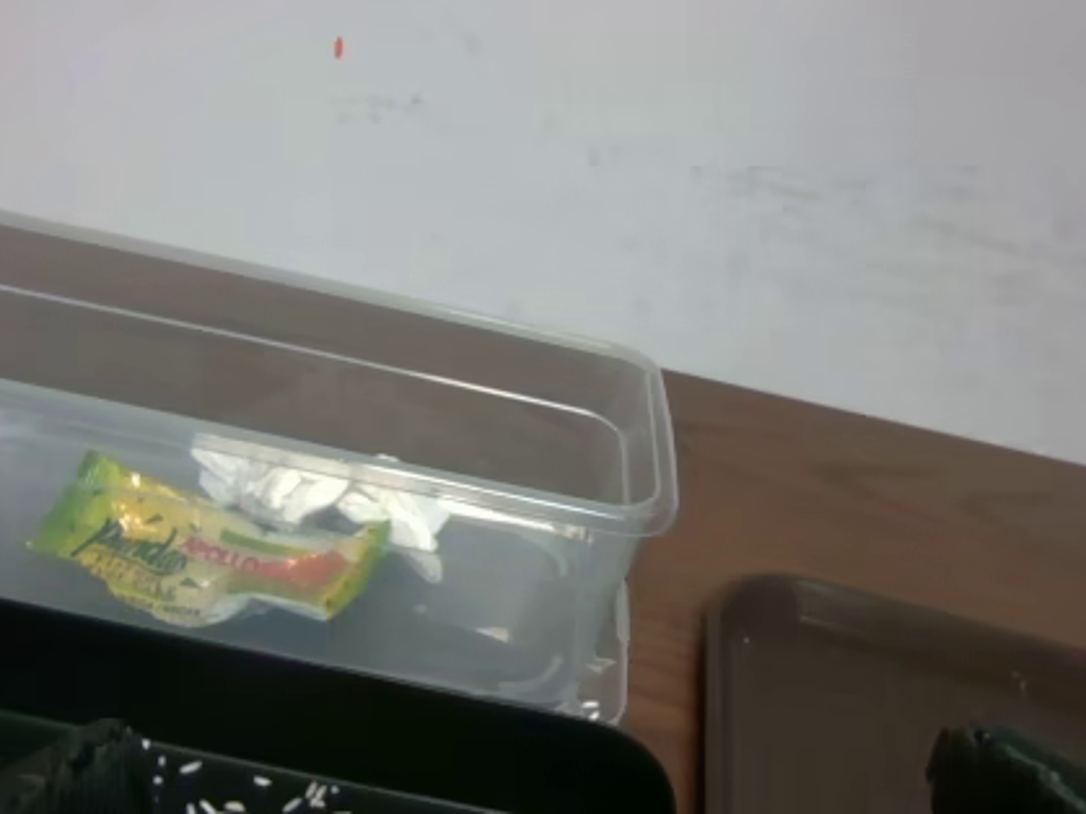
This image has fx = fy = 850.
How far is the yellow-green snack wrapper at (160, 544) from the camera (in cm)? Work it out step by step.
Actual span ≈ 10.4 cm
Edges: (44, 516), (359, 592)
Span in pixels = sqrt((359 - 44)^2 + (592 - 516)^2) = 324 px
Distance = focal length * actual span / span in pixels = 850 * 10.4 / 324 = 27.3 cm
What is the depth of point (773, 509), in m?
0.480
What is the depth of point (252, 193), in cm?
59.5
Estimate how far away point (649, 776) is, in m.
0.251
